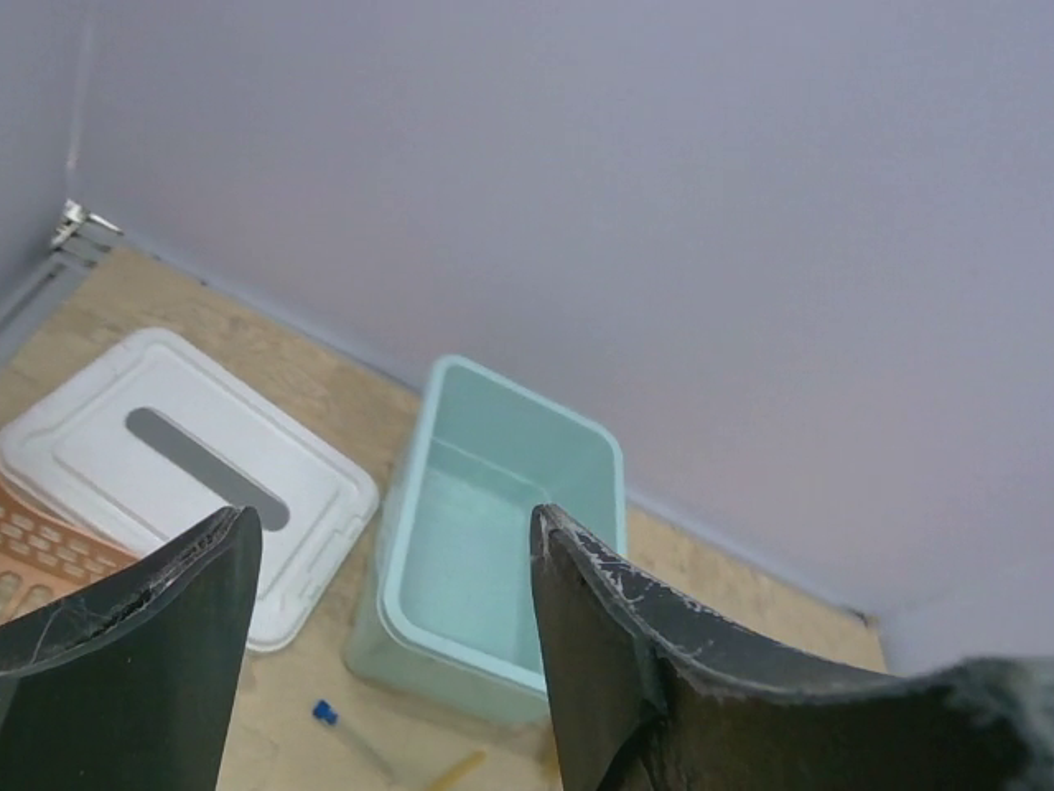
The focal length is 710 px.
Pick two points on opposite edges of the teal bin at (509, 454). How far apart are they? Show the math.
Actual size ~ 29.2 cm
Edges: (441, 701), (550, 401)
Apparent size = sqrt((550 - 441)**2 + (701 - 401)**2) = 319 px
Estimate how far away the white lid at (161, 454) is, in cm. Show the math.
Actual size ~ 28.8 cm
Edges: (63, 385), (332, 574)
Apparent size = sqrt((332 - 63)**2 + (574 - 385)**2) = 329 px
Depth = focal length * actual size / apparent size = 710 * 28.8 / 329 = 62.2 cm
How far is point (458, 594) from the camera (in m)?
0.689
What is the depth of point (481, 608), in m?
0.692
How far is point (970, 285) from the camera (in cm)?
62.2
